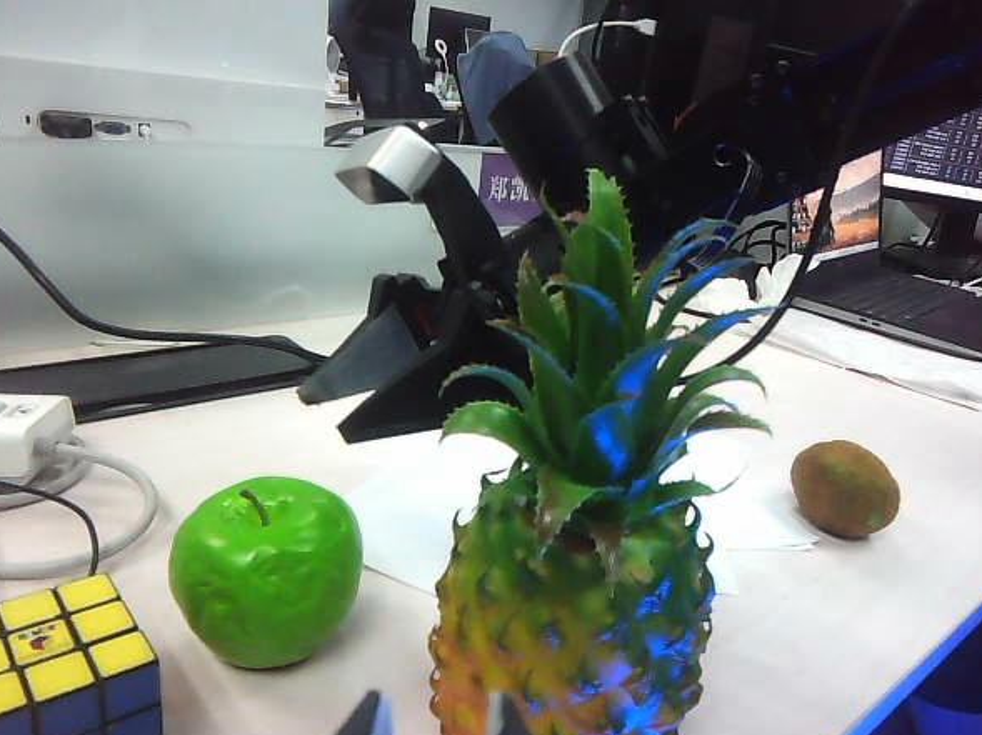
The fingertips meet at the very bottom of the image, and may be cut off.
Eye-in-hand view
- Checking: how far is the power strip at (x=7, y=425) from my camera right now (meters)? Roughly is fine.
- About 0.41 meters.
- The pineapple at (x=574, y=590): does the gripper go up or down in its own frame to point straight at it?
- Down.
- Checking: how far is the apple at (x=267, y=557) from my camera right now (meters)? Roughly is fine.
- About 0.31 meters.
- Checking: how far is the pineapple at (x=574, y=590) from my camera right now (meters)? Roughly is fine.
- About 0.24 meters.
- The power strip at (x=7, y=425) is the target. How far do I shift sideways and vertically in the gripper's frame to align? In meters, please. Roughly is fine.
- 0.27 meters left / 0.13 meters down.
